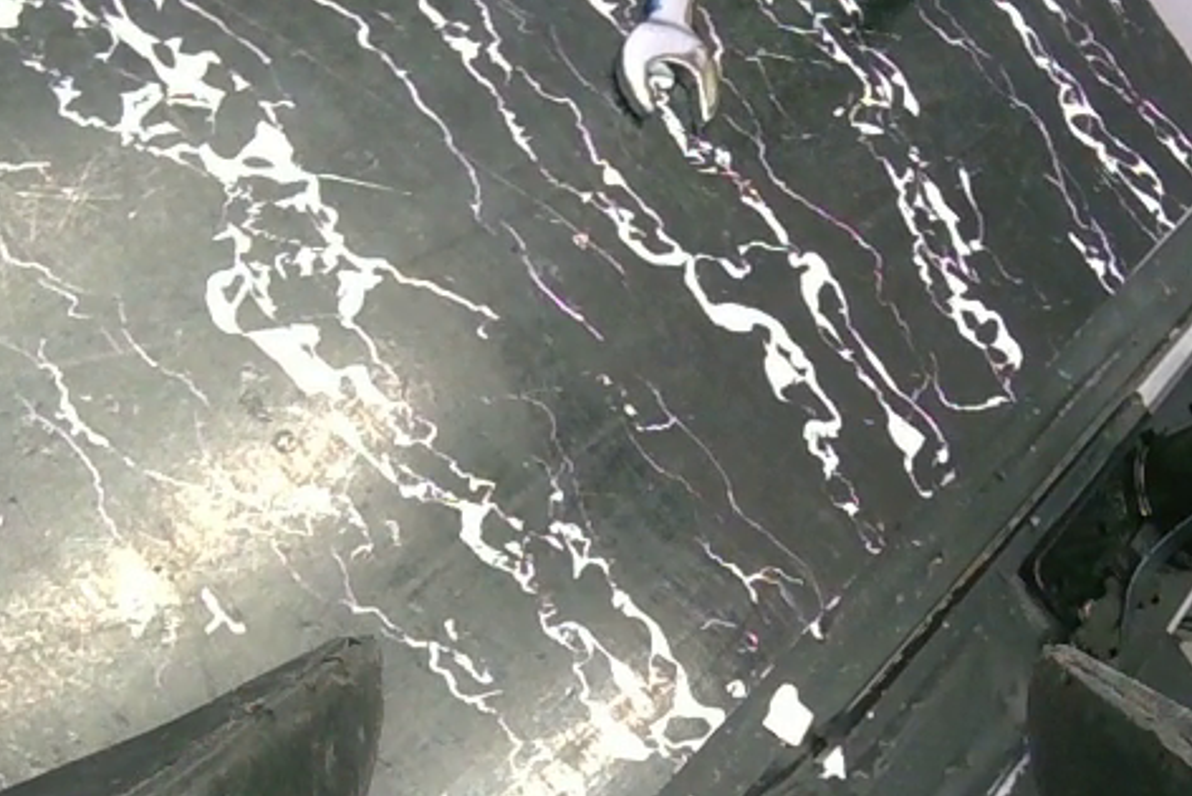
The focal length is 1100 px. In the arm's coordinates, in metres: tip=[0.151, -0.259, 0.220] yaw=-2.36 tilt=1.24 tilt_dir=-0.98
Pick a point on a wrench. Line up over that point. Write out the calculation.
Wrench: at (667, 49)
Going straight down, the gripper lands at: (376, 786)
Gap right in the image: about 0.083 m
Gap up in the image: about 0.287 m
Image right, in the arm's axes = (cos(yaw), sin(yaw)) = (cos(-2.36), sin(-2.36)) = (-0.710, -0.704)
Image up, in the arm's axes = (-sin(yaw), cos(yaw)) = (0.704, -0.710)
Move = gap right * image right + gap up * image up = 0.083 * (-0.710, -0.704) + 0.287 * (0.704, -0.710) = (0.143, -0.262) m
Target = tip + move = (0.151, -0.259) + (0.143, -0.262) = (0.294, -0.521) m
Distance to move = sqrt(0.143^2 + (-0.262)^2) = 0.298 m
Lined up before moving (within 0.02 m)? 0.298 >= 0.02, so no
